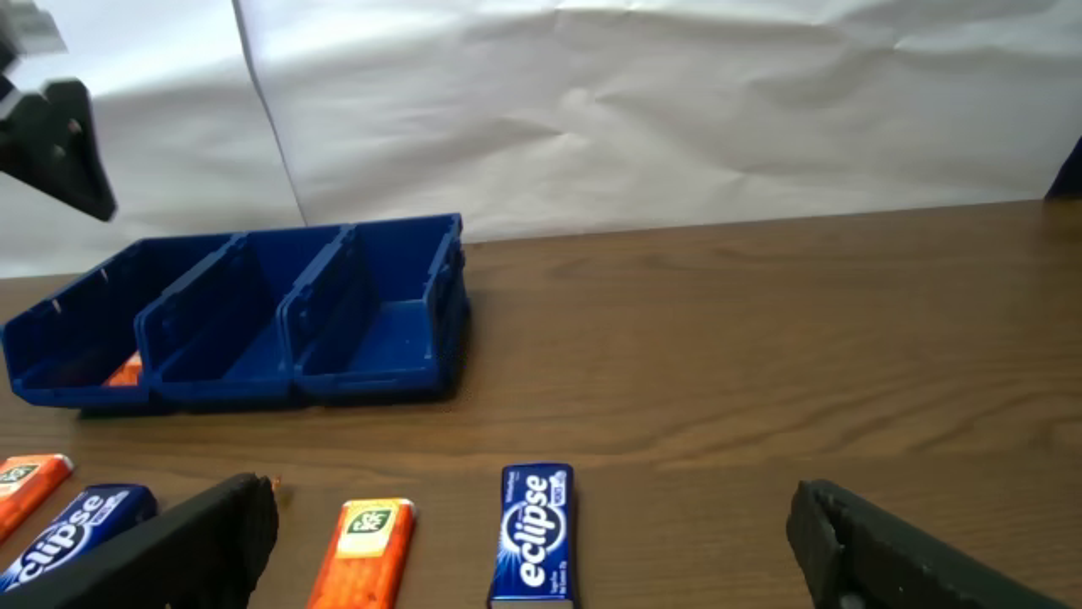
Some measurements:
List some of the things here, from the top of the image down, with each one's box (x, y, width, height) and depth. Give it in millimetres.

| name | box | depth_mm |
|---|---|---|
| blue plastic bin | [2, 215, 466, 196] | 431 |
| orange tic tac box | [105, 352, 39, 34] | 429 |
| blue eclipse gum pack | [489, 464, 88, 145] | 248 |
| blue eclipse gum pack | [0, 484, 157, 108] | 296 |
| orange tic tac box | [308, 499, 106, 110] | 265 |

